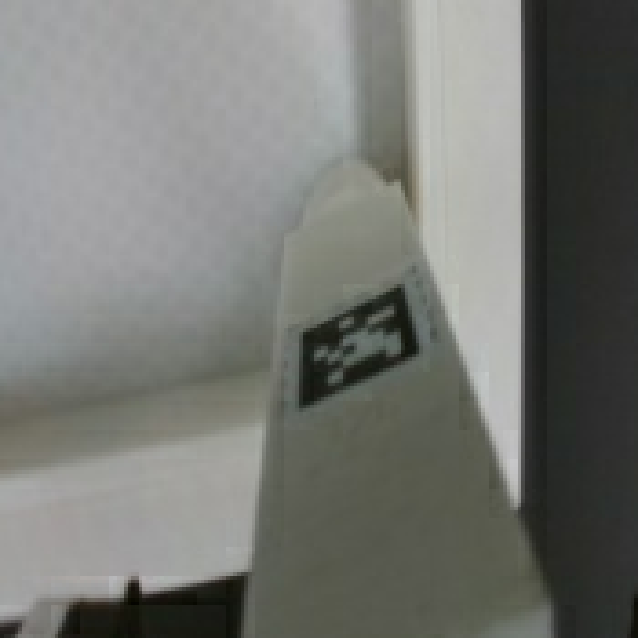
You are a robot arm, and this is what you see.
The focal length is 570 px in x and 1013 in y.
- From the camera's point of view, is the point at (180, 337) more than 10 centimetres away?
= yes
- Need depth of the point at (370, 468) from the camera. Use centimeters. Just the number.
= 8.1
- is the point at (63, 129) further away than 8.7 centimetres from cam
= yes
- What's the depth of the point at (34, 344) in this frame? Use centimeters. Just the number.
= 18.9
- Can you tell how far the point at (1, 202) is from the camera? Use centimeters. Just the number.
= 18.1
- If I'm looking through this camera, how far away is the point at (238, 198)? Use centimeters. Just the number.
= 18.1
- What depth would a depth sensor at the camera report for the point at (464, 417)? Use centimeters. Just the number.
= 8.2
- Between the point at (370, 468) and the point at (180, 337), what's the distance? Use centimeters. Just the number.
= 12.0
